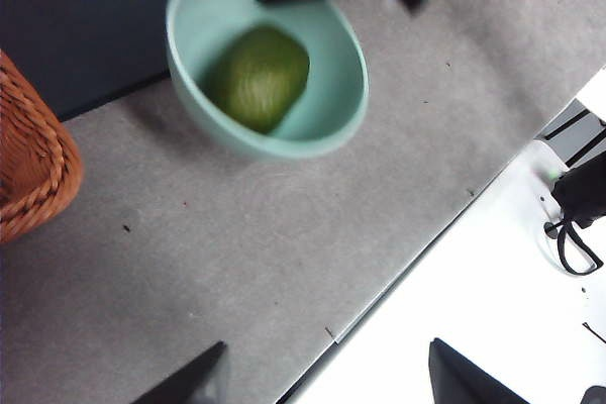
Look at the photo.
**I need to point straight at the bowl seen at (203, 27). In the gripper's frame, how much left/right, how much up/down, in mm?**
Left 84 mm, up 97 mm

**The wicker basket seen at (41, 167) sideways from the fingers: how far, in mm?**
Left 154 mm

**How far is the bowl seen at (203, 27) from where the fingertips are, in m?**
0.260 m

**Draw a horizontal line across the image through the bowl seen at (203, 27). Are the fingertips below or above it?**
Below

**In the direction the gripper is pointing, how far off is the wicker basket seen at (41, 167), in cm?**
13.8 cm

